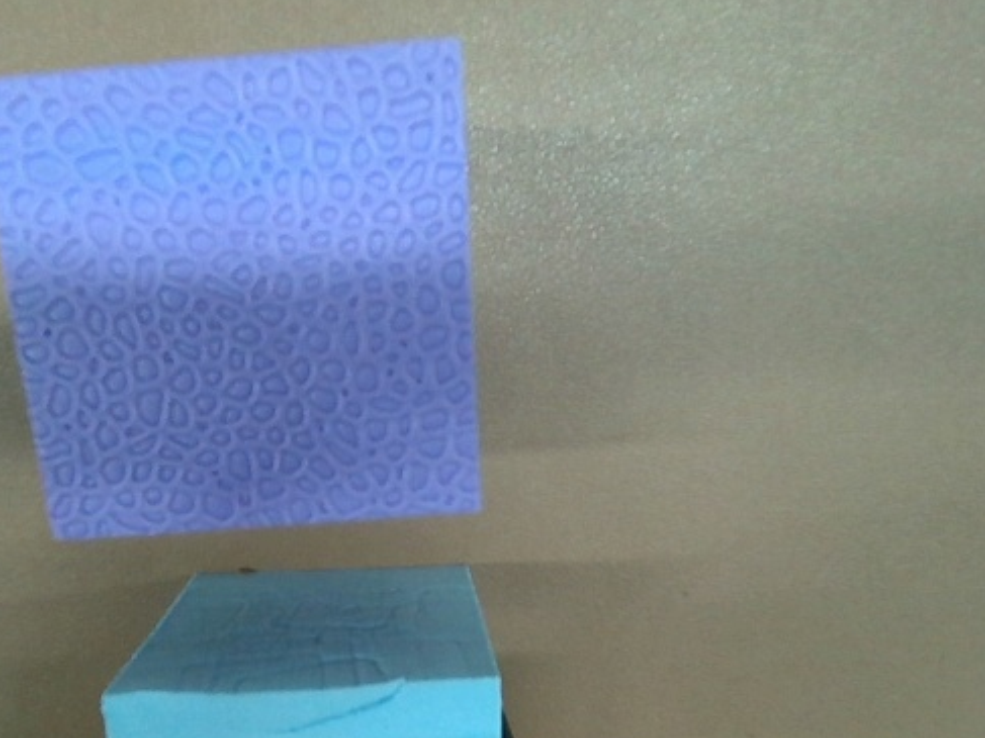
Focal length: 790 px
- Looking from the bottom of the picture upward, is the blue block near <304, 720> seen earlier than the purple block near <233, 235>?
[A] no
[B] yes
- [B] yes
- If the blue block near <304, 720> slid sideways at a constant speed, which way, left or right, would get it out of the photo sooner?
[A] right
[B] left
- [B] left
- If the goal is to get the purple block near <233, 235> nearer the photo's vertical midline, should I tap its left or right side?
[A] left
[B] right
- [A] left
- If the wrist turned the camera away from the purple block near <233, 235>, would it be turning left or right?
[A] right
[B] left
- [A] right
